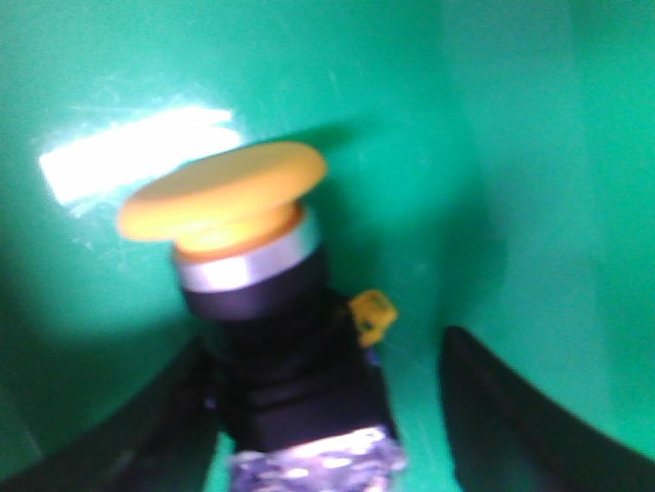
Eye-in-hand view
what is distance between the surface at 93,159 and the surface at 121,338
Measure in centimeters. 4.3 centimeters.
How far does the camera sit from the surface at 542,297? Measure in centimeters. 12.8 centimeters.
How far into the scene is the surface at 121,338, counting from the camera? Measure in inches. 4.8 inches.
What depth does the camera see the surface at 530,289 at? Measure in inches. 5.0 inches.
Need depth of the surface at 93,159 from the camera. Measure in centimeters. 11.0 centimeters.
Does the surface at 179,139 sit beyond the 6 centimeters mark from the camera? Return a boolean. True
